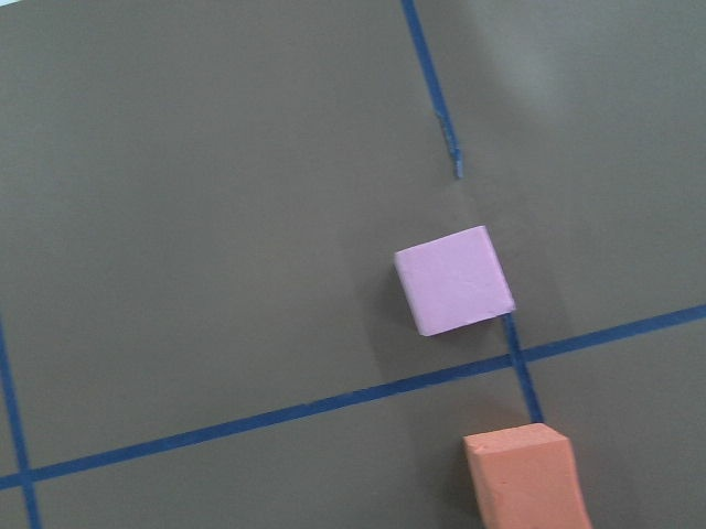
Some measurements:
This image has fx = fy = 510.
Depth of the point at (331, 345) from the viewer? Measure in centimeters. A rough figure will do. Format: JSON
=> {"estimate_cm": 40}
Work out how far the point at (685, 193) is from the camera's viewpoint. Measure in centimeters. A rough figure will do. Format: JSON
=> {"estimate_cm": 39}
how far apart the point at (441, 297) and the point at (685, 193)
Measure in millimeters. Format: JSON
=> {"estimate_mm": 218}
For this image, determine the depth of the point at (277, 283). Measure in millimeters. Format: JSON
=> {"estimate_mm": 407}
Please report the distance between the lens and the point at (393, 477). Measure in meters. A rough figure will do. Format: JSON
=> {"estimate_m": 0.38}
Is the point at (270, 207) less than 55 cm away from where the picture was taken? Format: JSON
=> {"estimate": true}
